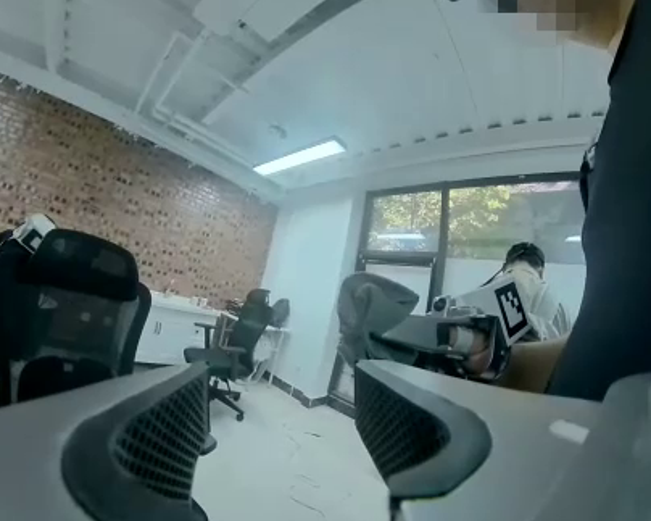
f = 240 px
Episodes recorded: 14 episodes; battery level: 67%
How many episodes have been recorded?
14 episodes
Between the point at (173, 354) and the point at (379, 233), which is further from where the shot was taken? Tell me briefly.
The point at (379, 233) is the more distant one.
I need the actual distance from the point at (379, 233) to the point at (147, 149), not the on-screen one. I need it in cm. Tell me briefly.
Estimated: 293 centimetres.
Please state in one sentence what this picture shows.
The picture shows an office-like room with desk chairs, a brick-patterned wall and large windows, viewed from between the two jaws of a gripper.
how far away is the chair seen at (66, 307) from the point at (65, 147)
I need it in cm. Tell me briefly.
Around 241 centimetres, point to point.
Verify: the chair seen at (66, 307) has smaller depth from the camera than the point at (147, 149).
yes
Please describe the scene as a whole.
The view is tilted and looks across a bright room with a pale floor, a white ceiling and a brick-patterned wall on the left. Dark office chairs stand around the room, and white cabinets line the far side. On the right, a person with dark hair is near large windows, beyond which foliage is visible, and part of another person in dark clothing appears at the edge.
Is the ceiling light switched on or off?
The ceiling light is switched on.
